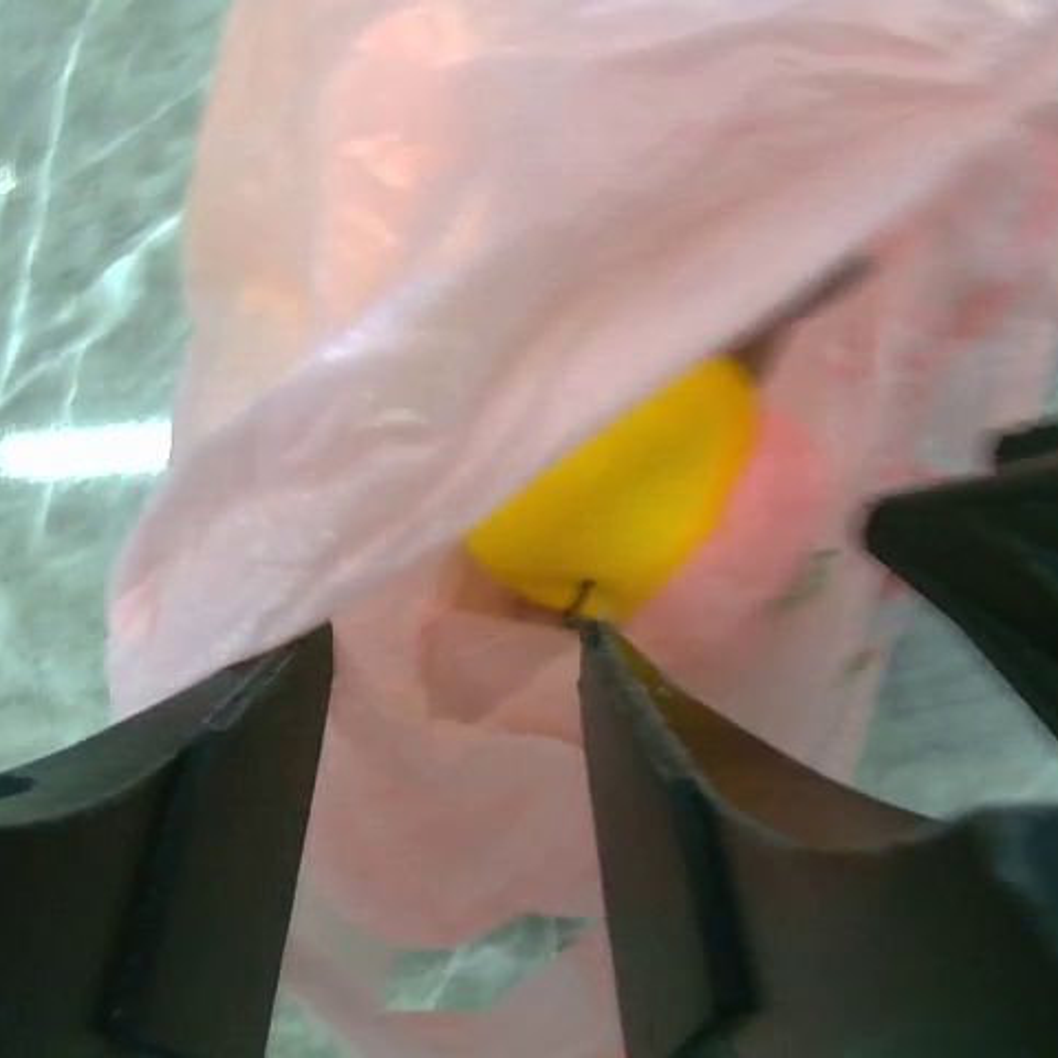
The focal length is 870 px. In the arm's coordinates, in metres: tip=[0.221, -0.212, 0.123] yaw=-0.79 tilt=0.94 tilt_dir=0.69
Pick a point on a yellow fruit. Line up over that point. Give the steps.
Yellow fruit: at (616, 516)
Where the gripper would land: (426, 611)
Gap right in the picture ≈ 0.039 m
Gap up in the picture ≈ 0.024 m
Picture right, in the arm's axes = (cos(yaw), sin(yaw)) = (cos(-0.79), sin(-0.79)) = (0.704, -0.710)
Picture up, in the arm's axes = (-sin(yaw), cos(yaw)) = (0.710, 0.704)
Move = gap right × picture right + gap up × picture up = 0.039 × (0.704, -0.710) + 0.024 × (0.710, 0.704) = (0.044, -0.011) m
Target = tip + move = (0.221, -0.212) + (0.044, -0.011) = (0.265, -0.223) m
Length of the move = √(0.044² + (-0.011)²) = 0.045 m
Lined up before the move (within 0.02 m)? 0.045 ≥ 0.02, so no
